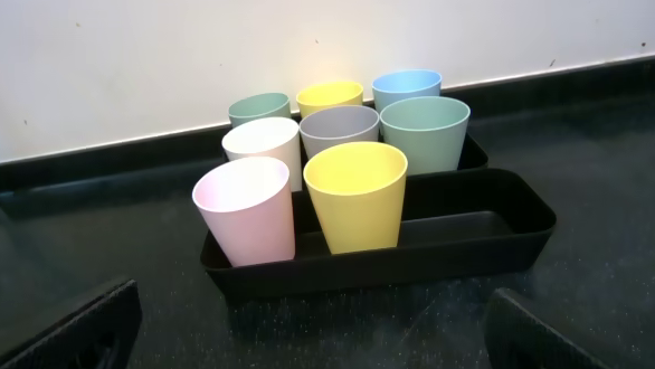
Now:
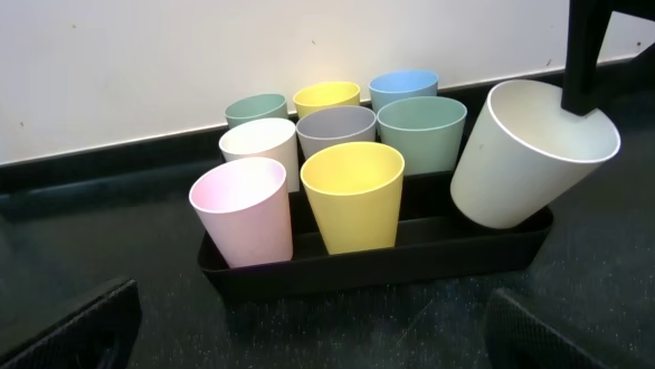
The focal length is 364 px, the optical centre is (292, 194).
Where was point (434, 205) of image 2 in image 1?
[437, 205]
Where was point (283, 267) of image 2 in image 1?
[285, 266]
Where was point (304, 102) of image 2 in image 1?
[307, 101]
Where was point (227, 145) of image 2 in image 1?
[230, 145]
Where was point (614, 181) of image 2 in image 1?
[616, 182]
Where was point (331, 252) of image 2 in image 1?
[333, 251]
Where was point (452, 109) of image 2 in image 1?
[455, 109]
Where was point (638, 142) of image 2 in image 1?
[640, 143]
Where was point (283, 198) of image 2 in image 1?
[286, 197]
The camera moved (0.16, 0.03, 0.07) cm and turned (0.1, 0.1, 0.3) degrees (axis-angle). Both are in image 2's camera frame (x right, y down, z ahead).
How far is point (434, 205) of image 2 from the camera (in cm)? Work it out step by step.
Match in image 1: (437, 205)
Lens distortion: small
Corrected for the turn = (437, 205) rotated by (-0.1, -0.1, -0.3) degrees = (436, 205)
Shift in x = 436 - 434 = 2 px, too small to triangulate
Estimated depth: about 32.8 cm
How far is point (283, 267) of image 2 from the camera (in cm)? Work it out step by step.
Match in image 1: (285, 266)
Lens distortion: small
Corrected for the turn = (285, 266) rotated by (-0.1, -0.1, -0.3) degrees = (285, 267)
Shift in x = 285 - 283 = 2 px, too small to triangulate
Estimated depth: about 27.1 cm
